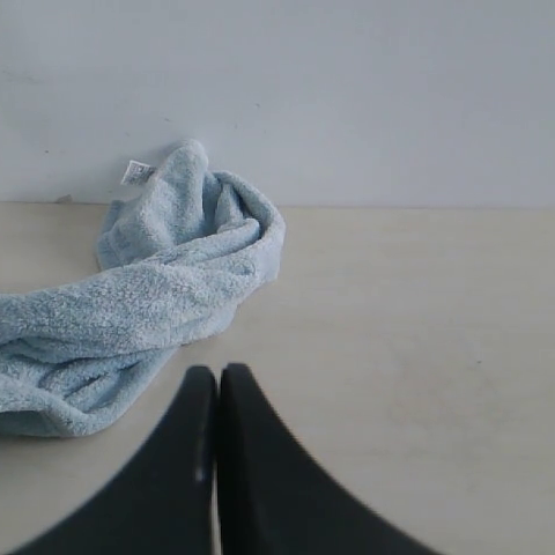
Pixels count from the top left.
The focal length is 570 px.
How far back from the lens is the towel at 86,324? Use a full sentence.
The z-distance from the camera to the towel at 86,324 is 368 mm.

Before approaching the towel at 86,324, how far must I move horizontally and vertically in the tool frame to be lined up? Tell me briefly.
Go 85 mm left and 99 mm down.

